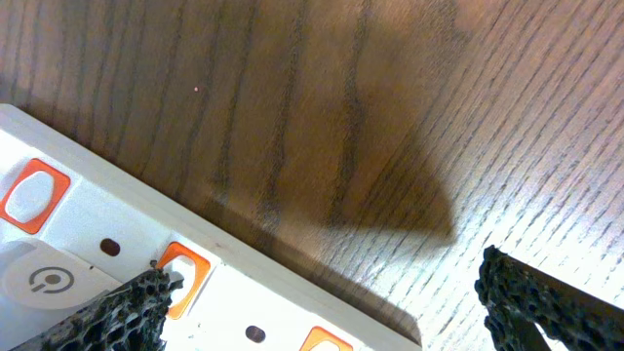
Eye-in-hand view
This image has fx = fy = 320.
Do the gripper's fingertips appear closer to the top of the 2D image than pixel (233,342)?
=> Yes.
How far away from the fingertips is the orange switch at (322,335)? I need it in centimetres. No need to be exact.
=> The fingertips are 2 cm from the orange switch at (322,335).
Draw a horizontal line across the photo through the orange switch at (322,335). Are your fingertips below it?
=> No.
